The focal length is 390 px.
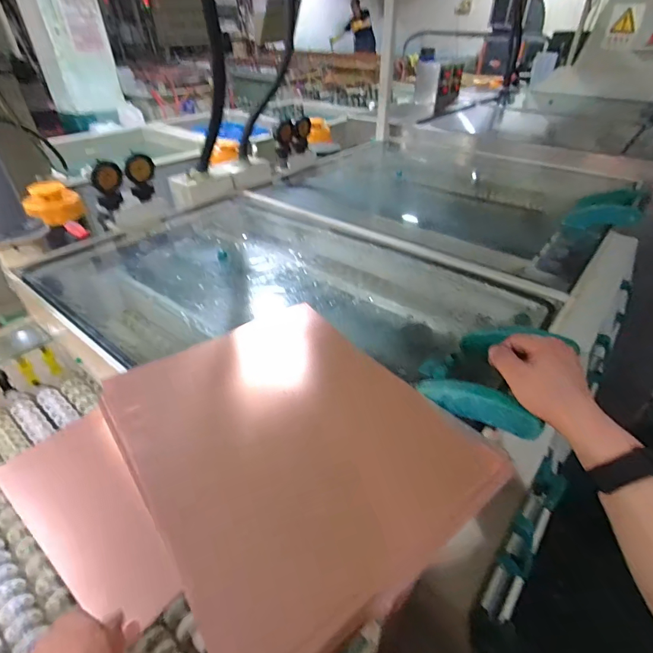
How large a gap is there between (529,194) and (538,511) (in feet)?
4.318

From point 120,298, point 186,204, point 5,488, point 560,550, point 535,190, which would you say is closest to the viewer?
point 5,488

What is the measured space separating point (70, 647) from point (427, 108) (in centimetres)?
259.9

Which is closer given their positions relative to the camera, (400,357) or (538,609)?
(400,357)

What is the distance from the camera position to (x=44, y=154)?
5.822 feet

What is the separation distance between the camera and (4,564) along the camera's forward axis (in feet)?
1.822

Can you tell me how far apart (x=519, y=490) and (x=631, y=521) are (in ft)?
0.834

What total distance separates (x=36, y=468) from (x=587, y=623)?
162.6cm

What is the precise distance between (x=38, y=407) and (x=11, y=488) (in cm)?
20.8

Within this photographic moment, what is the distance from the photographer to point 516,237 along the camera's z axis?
3.733 feet

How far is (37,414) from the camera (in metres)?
0.772

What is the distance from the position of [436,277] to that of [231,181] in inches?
28.12

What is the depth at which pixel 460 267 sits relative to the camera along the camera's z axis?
84.3 cm

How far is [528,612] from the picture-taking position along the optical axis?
1342 mm

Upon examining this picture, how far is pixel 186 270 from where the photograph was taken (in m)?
0.919

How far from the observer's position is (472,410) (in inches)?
18.77

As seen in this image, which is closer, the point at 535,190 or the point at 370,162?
the point at 535,190

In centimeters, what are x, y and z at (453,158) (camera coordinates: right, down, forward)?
(58.8, -77.4, 180.6)

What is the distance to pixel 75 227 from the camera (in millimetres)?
1025

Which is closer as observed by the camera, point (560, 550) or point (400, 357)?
point (400, 357)

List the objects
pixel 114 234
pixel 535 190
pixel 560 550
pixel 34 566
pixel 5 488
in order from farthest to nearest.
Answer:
pixel 535 190
pixel 560 550
pixel 114 234
pixel 5 488
pixel 34 566

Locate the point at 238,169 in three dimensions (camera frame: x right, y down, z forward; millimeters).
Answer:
(-275, -490, 1221)

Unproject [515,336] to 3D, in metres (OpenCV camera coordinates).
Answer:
(0.225, 0.012, 0.465)
